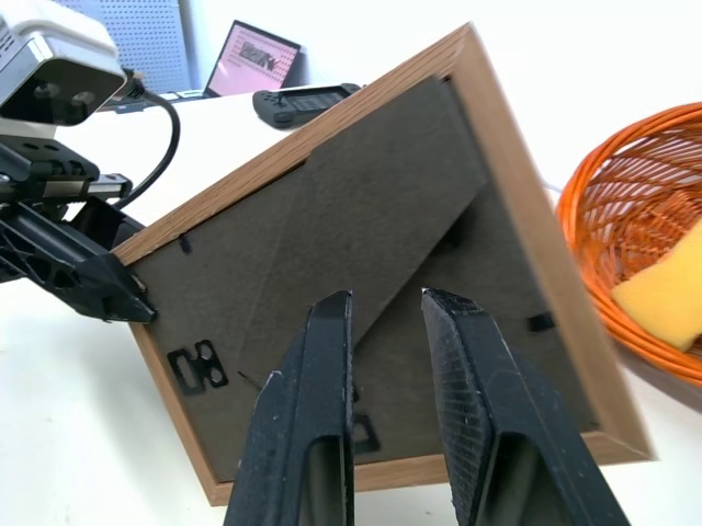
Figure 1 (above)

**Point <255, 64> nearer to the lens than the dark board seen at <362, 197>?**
No.

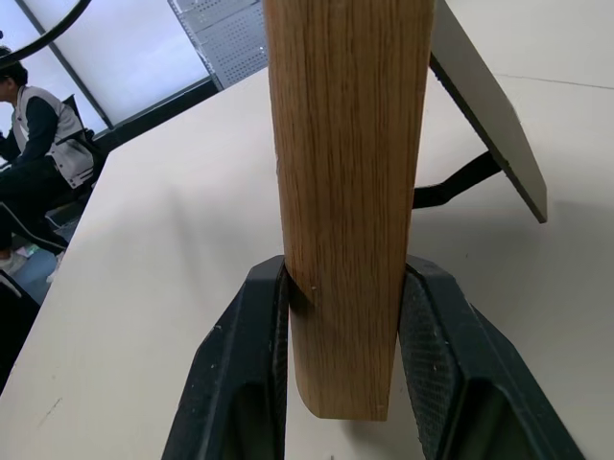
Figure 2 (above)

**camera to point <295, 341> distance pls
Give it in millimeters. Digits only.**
96

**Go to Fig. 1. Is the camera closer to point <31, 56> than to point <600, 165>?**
Yes.

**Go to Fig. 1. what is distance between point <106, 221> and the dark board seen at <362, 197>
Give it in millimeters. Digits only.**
146

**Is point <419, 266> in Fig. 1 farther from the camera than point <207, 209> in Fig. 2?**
No.

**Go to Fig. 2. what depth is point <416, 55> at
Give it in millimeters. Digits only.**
65

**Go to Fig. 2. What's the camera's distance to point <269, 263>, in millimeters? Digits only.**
90

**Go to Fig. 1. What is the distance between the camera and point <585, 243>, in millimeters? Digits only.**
380

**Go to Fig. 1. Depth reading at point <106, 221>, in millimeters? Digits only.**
209

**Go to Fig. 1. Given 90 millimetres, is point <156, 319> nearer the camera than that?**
No.

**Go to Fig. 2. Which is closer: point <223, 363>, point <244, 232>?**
point <223, 363>

